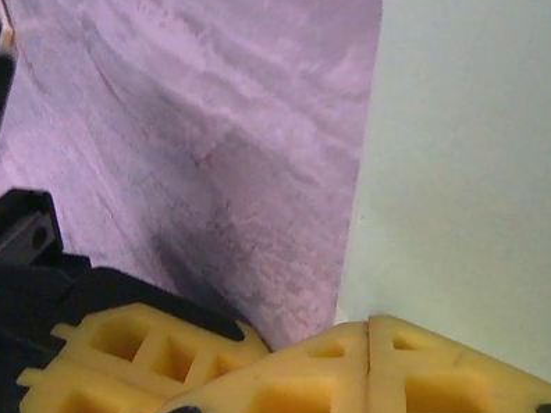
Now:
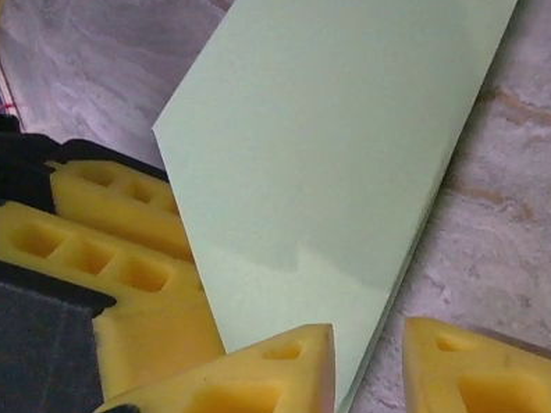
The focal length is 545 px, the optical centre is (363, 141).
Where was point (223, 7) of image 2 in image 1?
out of view
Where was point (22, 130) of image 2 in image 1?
[10, 26]
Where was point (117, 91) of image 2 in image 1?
out of view
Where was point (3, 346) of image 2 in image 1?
out of view
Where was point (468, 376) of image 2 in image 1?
on the gripper
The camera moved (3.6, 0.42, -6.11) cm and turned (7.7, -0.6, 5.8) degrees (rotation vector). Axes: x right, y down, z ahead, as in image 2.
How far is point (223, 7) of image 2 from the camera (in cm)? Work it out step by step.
In image 1: out of view, so can't triangulate
Depth by eye ~ 13.6 cm
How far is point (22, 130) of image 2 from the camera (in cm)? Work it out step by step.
In image 1: (10, 26)
Lens distortion: small
Corrected for the turn = (10, 26) rotated by (-7.7, 0.6, -5.8) degrees = (17, 136)
Disparity in y = 136 - 130 = 6 px, too small to triangulate
Depth by eye ~ 32.3 cm
